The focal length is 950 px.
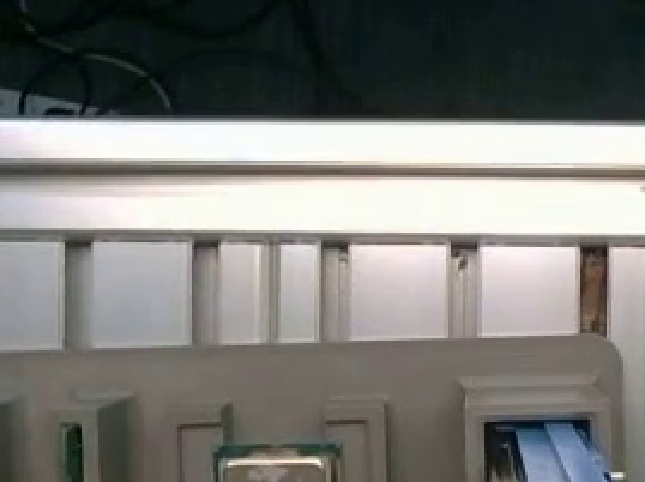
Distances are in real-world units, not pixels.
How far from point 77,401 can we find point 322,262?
0.264ft

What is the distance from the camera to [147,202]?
1.004 ft

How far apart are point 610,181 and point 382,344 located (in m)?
0.085

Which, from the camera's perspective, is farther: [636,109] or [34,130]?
[636,109]

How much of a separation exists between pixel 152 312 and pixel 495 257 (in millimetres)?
106

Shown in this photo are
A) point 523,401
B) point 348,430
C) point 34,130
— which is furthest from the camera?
point 34,130

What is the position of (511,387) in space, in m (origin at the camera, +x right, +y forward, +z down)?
(0.053, 0.259, 0.041)

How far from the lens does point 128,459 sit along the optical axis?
0.951 feet

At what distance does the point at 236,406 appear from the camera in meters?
0.288

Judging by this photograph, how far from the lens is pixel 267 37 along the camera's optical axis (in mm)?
1133

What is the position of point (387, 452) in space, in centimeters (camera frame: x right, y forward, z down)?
(1.9, 27.7, 6.2)

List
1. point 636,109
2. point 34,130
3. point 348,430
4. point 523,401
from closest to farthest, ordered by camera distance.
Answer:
point 523,401 < point 348,430 < point 34,130 < point 636,109

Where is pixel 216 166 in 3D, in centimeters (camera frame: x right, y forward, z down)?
(-3.1, 30.2, -2.2)

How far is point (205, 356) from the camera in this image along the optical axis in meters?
0.294

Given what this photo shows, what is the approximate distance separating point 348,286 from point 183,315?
5.1 cm

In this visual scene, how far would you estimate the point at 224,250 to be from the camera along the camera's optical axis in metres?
0.301

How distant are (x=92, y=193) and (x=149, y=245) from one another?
0.95 inches

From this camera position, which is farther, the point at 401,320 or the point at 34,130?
the point at 34,130

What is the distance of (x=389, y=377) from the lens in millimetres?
285

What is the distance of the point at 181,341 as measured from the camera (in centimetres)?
30.1

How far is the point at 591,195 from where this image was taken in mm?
282

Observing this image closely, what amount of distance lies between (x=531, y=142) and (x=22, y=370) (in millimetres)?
168

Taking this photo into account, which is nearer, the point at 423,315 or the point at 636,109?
the point at 423,315
